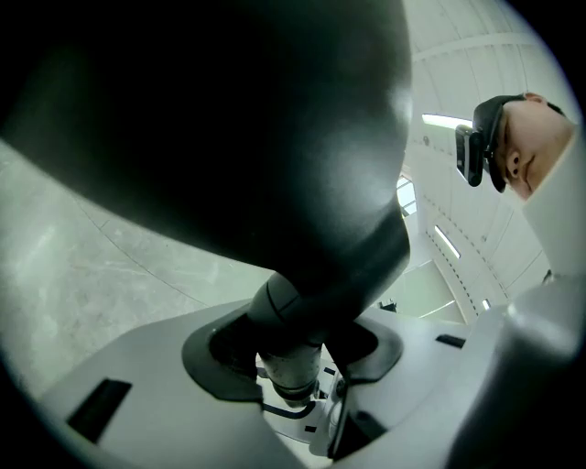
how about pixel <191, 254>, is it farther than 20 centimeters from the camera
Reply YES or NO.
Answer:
YES
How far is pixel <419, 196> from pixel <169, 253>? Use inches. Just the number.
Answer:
221.6
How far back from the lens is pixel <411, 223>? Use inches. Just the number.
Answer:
195.1
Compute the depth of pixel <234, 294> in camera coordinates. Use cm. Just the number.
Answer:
44.7
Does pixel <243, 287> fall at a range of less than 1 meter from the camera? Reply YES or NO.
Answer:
YES
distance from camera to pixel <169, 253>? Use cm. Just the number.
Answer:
32.5
